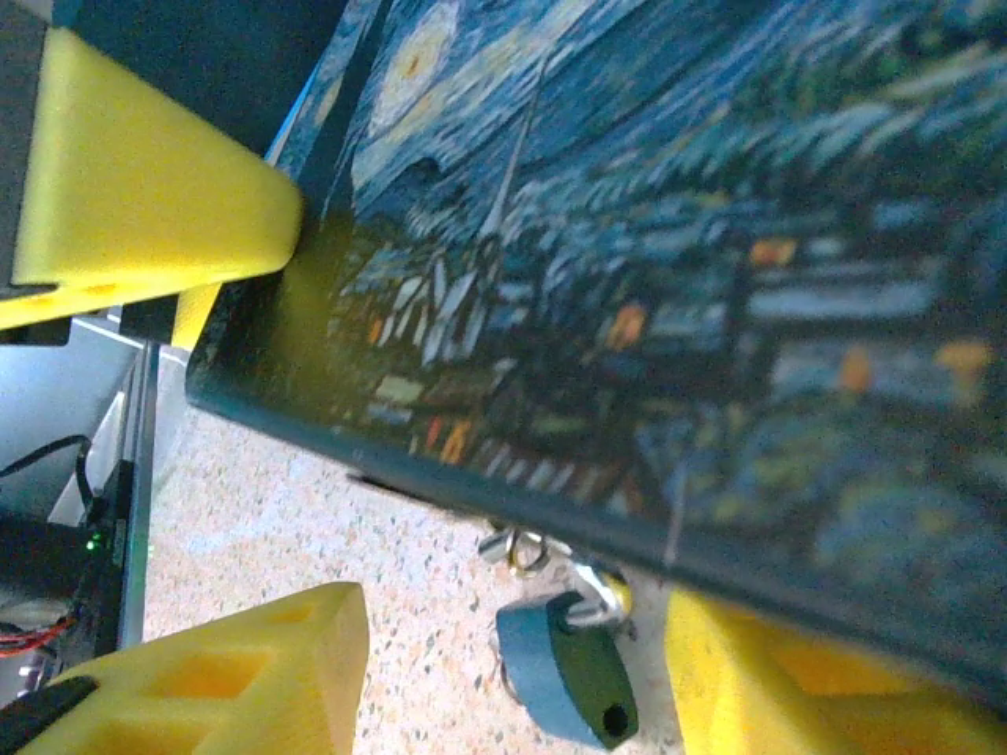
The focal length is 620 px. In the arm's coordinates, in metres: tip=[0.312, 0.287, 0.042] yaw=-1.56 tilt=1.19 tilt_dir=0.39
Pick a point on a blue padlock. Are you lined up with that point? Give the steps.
Blue padlock: pixel (564, 669)
Going straight down, the gripper lands at: (642, 642)
Error right in the picture ≈ -0.006 m
Error up in the picture ≈ -0.005 m
Picture right, in the arm's axes = (cos(yaw), sin(yaw)) = (cos(-1.56), sin(-1.56)) = (0.011, -1.000)
Picture up, in the arm's axes = (-sin(yaw), cos(yaw)) = (1.000, 0.011)
Move = error right × picture right + error up × picture up = -0.006 × (0.011, -1.000) + (-0.005) × (1.000, 0.011) = (-0.005, 0.006) m
Goal = tip + move = (0.312, 0.287) + (-0.005, 0.006) = (0.307, 0.293) m
Length of the move = √((-0.005)² + 0.006²) = 0.008 m
Lined up (within 0.02 m)? 0.008 < 0.02, so yes
